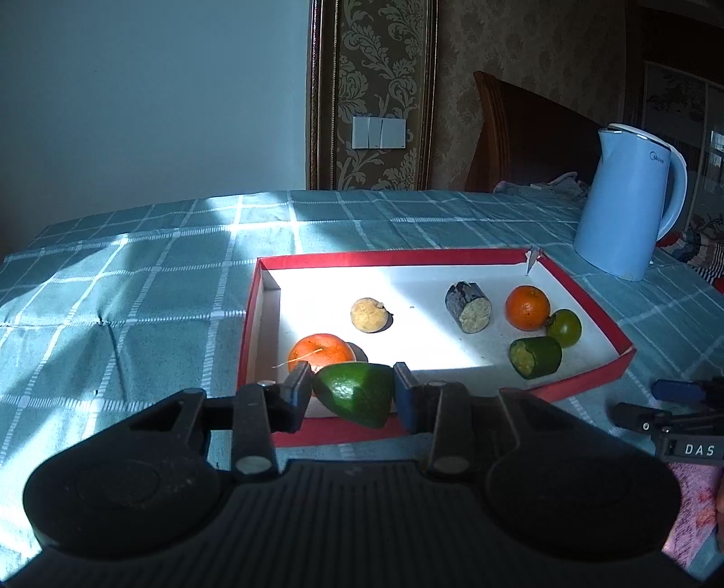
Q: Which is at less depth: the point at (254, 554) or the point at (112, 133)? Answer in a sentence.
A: The point at (254, 554) is in front.
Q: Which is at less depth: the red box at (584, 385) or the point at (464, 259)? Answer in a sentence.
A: The red box at (584, 385) is in front.
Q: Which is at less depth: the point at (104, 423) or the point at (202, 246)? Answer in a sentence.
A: The point at (104, 423) is in front.
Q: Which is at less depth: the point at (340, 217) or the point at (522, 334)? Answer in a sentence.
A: The point at (522, 334) is in front.
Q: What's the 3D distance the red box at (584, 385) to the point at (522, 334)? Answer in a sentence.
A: I get 8.4 cm.
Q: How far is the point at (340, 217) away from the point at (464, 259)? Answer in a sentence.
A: It comes to 23.1 cm.
